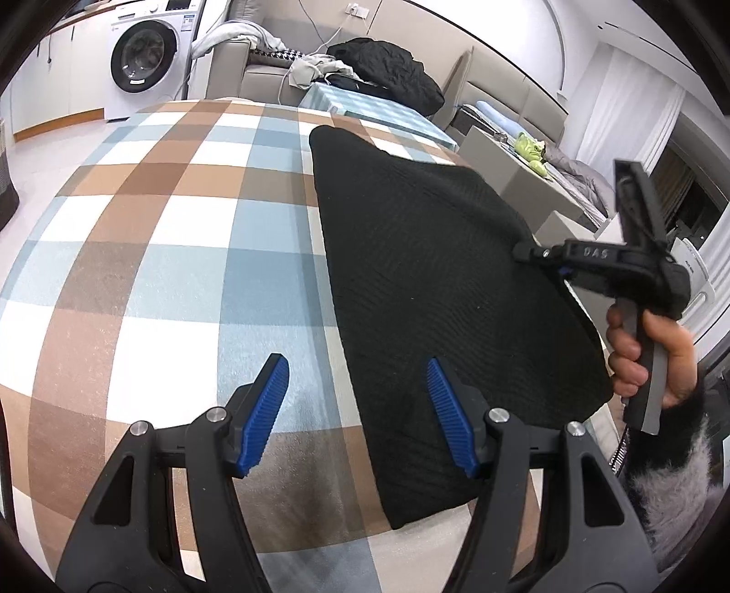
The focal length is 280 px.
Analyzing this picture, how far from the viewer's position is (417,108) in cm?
152.9

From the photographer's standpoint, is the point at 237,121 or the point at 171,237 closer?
the point at 171,237

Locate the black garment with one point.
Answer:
[438, 283]

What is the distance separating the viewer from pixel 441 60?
182.1cm

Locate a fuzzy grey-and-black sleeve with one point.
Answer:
[675, 479]

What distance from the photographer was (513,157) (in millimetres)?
843

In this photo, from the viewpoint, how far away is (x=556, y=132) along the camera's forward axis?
8.143ft

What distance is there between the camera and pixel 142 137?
0.28 meters

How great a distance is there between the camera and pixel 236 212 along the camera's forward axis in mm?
241

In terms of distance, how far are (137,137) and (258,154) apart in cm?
21.1

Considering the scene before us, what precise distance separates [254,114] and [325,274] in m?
0.40

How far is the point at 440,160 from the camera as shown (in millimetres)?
553

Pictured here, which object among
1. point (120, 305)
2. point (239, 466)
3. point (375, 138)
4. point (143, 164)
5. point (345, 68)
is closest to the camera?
point (239, 466)

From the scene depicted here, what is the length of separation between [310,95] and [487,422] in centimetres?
169.5

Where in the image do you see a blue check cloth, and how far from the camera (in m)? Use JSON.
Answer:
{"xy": [379, 114], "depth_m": 1.159}

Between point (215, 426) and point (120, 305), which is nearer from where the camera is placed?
point (215, 426)

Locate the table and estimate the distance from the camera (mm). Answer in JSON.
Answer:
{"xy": [173, 274], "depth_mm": 176}

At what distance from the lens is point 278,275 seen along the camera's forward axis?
210 millimetres

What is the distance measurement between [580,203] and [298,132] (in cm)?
187.4

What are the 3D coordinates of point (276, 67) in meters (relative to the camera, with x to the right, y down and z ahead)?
(-0.518, -1.409, 1.348)

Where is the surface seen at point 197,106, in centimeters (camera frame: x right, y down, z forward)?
(-30.8, -34.7, 39.7)
